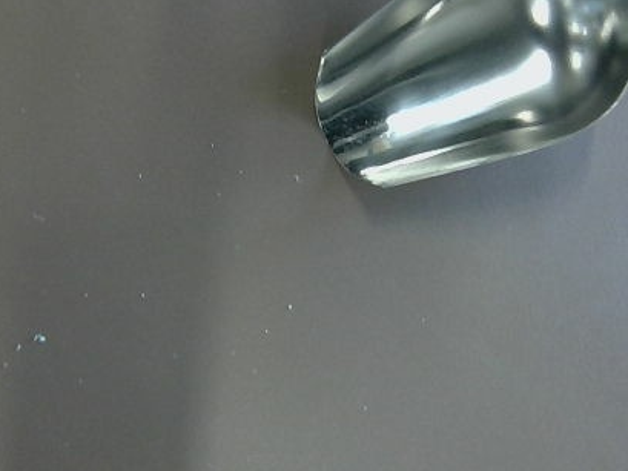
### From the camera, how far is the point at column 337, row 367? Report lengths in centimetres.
In camera coordinates, the point at column 337, row 367 has a depth of 34.6 cm.

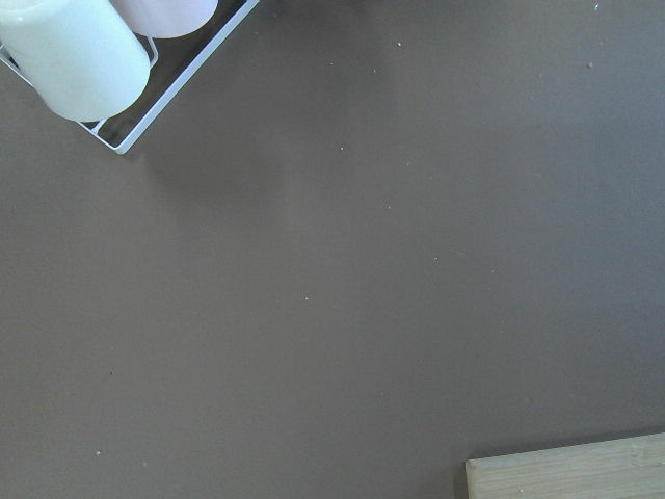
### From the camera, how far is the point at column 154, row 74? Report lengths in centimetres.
In camera coordinates, the point at column 154, row 74 has a depth of 42.2 cm.

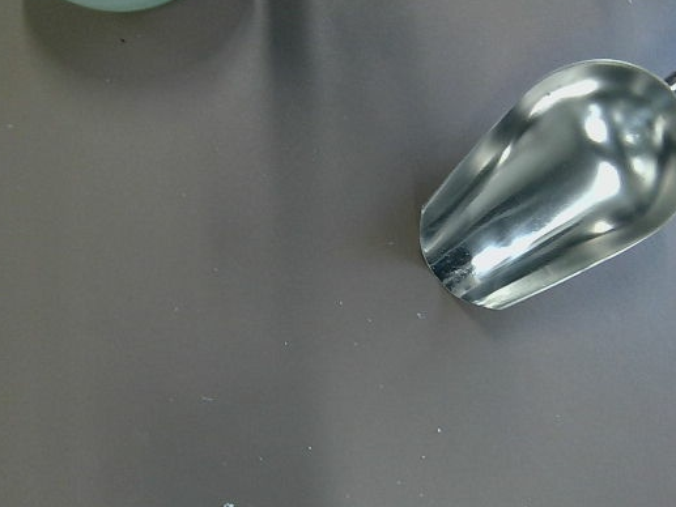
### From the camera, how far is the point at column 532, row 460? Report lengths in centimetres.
In camera coordinates, the point at column 532, row 460 has a depth of 32.3 cm.

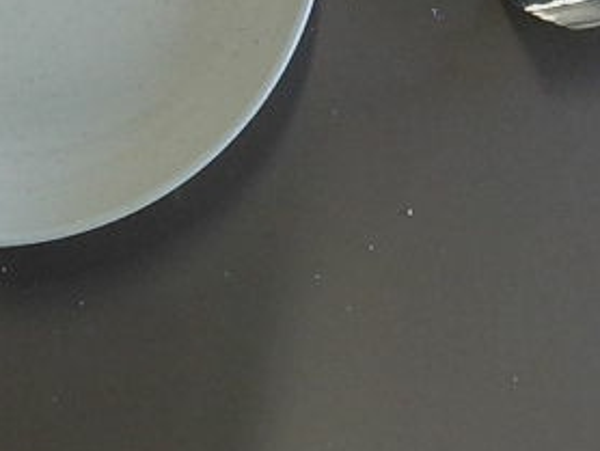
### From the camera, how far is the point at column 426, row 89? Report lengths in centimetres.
In camera coordinates, the point at column 426, row 89 has a depth of 31.0 cm.

